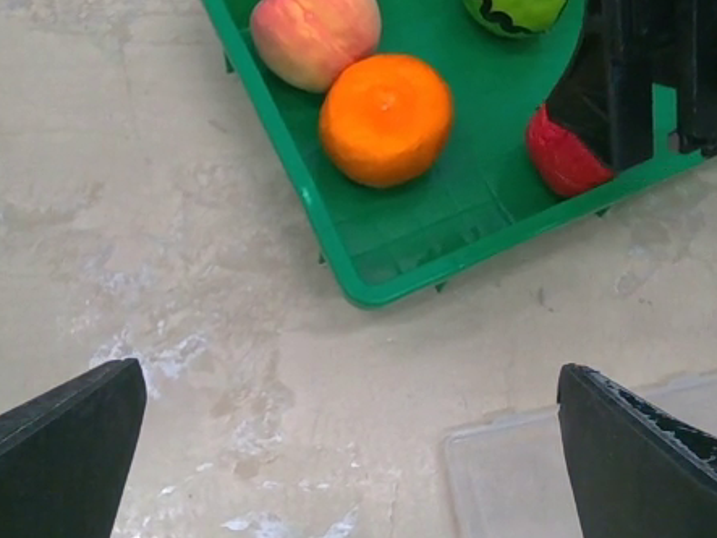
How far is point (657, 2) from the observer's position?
0.873 feet

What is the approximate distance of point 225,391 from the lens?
407 millimetres

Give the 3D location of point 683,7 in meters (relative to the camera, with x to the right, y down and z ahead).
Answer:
(0.123, -0.099, 0.257)

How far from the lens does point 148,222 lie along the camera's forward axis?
0.437 meters

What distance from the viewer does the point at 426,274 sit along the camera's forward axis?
378 mm

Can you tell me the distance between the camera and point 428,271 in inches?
14.90

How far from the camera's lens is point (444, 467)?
0.403 meters

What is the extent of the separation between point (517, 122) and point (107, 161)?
0.276 metres

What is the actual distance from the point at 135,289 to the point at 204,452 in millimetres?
106

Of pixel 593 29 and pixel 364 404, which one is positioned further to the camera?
pixel 364 404

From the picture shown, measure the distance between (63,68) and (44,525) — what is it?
428 mm

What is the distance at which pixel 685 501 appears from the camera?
8.5cm

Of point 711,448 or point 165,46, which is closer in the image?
point 711,448

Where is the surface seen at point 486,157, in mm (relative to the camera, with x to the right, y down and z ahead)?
(87, -76, 472)

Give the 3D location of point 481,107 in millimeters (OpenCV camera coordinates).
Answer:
(87, -113, 485)

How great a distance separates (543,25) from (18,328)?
38.2 centimetres

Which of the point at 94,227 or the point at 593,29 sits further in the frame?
the point at 94,227

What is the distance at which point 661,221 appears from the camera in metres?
0.470

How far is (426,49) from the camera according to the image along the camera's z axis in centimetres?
49.6

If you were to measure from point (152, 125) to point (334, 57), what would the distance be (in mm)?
130

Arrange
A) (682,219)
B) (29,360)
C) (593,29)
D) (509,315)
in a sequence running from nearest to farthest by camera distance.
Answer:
(593,29)
(29,360)
(509,315)
(682,219)

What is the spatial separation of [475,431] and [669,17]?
248 millimetres

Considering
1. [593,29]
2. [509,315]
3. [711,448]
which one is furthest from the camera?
[509,315]
